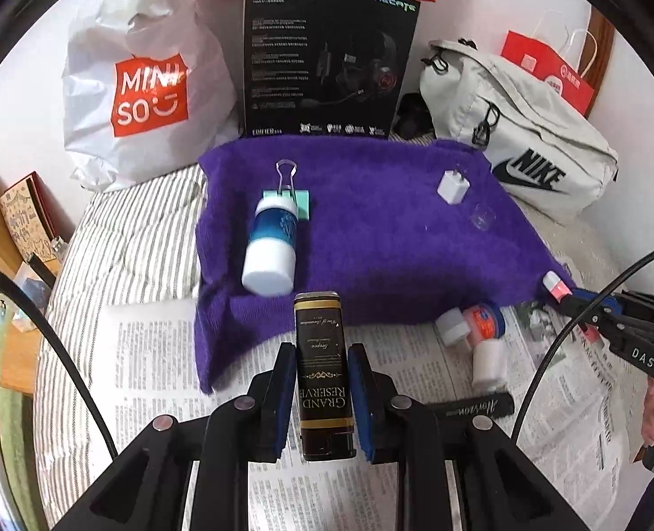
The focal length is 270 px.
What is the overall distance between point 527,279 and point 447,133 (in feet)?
0.84

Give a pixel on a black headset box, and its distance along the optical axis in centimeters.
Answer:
(326, 65), 26.8 centimeters

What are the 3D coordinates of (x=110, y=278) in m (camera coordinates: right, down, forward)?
(-0.200, 0.009, 0.192)

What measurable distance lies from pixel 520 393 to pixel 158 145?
1.410ft

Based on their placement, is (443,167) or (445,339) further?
(443,167)

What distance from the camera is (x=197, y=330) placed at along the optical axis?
0.14 m

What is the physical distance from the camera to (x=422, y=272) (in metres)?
0.23

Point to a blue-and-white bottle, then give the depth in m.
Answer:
(271, 245), 0.180 m

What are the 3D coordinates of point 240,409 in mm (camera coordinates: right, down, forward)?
(-26, 42, 69)

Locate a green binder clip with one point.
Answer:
(288, 193)

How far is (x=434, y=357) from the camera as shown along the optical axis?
18.4 cm

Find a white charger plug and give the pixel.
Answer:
[453, 187]

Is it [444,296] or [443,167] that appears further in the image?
[443,167]

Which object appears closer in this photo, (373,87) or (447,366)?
(447,366)

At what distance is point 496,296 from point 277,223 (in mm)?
186

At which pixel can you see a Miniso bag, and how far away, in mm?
(145, 91), 176 mm

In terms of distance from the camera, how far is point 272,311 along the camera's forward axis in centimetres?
15.9

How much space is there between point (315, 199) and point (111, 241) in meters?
0.22

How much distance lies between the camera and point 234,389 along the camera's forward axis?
15.6cm

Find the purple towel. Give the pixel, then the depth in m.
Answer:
(392, 250), 0.235 m

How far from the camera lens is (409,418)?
0.07 metres

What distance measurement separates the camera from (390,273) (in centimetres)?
22.0

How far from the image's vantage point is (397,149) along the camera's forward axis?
0.993 feet
